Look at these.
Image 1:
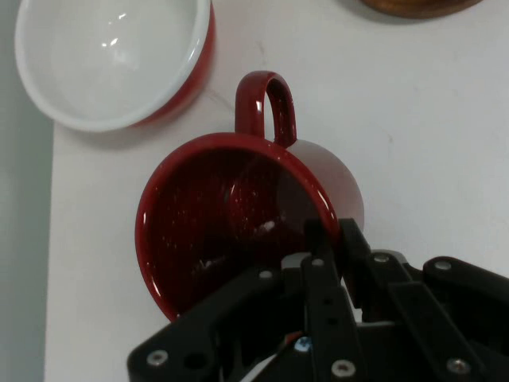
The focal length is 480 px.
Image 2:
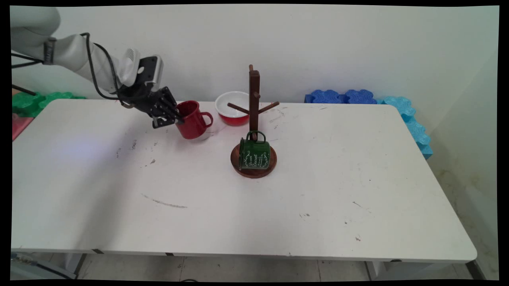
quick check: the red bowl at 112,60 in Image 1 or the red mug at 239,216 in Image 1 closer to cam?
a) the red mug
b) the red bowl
a) the red mug
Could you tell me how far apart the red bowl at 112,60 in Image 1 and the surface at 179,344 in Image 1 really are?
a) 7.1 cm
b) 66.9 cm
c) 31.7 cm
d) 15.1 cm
c) 31.7 cm
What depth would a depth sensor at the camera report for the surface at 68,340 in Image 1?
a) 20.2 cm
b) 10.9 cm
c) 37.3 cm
c) 37.3 cm
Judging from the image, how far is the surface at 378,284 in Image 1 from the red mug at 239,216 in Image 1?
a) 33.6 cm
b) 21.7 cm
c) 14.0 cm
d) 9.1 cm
c) 14.0 cm
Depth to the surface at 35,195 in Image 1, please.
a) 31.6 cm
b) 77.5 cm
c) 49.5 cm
c) 49.5 cm
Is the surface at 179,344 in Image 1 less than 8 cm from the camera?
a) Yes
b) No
b) No
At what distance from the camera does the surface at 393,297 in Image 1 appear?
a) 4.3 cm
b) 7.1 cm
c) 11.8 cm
c) 11.8 cm
